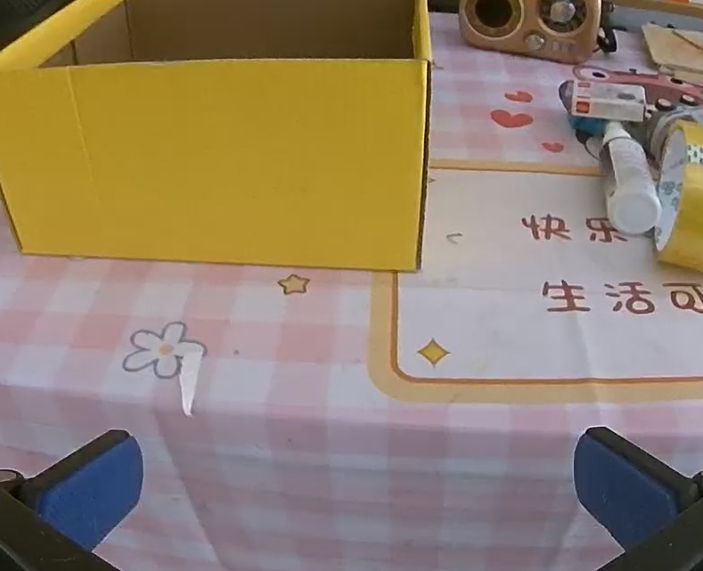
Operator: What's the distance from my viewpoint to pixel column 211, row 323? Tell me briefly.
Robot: Depth: 33 cm.
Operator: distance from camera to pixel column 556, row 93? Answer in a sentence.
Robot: Its depth is about 54 cm.
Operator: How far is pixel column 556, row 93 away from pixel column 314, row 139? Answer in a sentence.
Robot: It's about 32 cm.
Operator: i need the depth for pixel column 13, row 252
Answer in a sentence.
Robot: The depth is 37 cm.
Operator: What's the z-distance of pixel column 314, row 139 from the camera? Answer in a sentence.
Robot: Pixel column 314, row 139 sits about 31 cm away.
